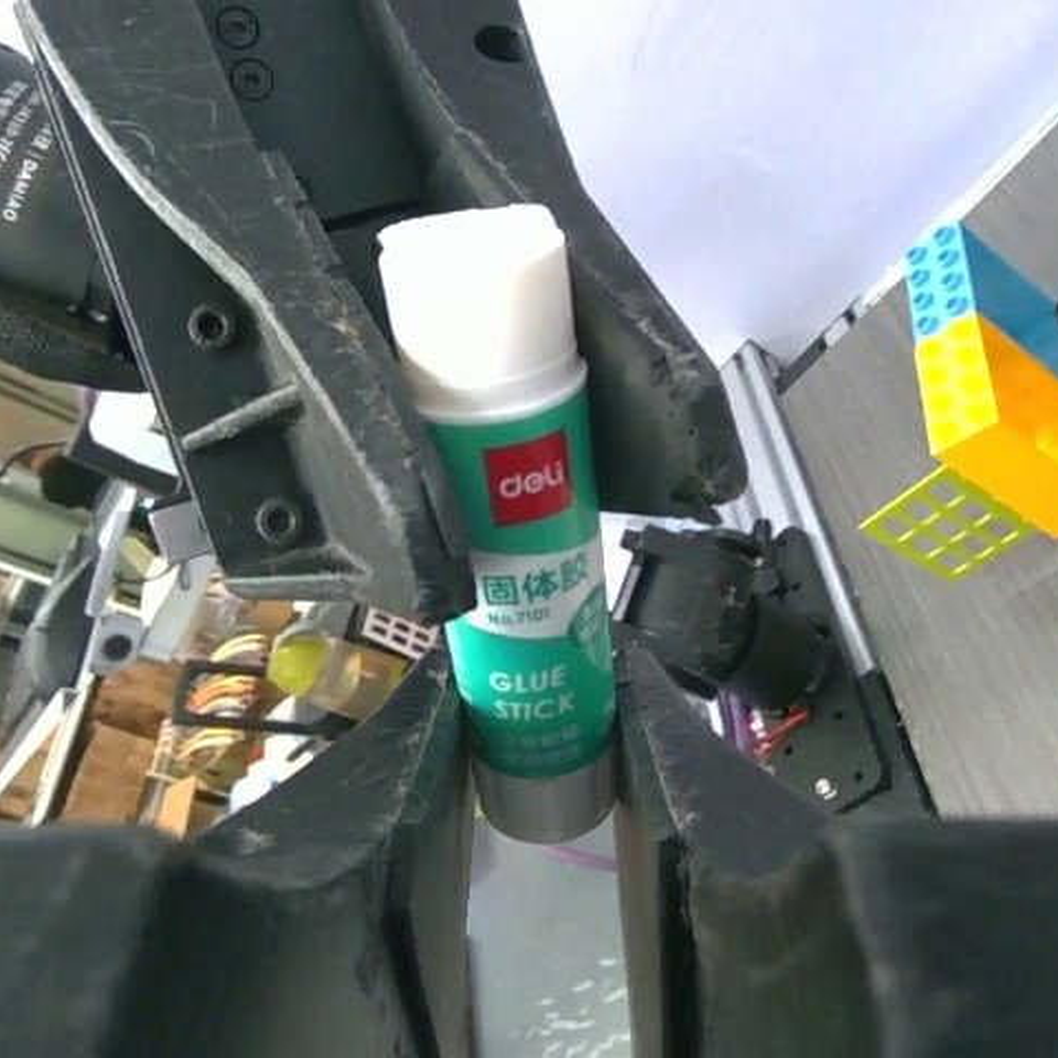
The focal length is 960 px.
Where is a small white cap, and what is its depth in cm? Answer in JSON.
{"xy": [477, 276], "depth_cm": 8.1}
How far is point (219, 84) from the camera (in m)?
0.118
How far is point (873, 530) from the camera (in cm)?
45.1
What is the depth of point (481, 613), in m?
0.101
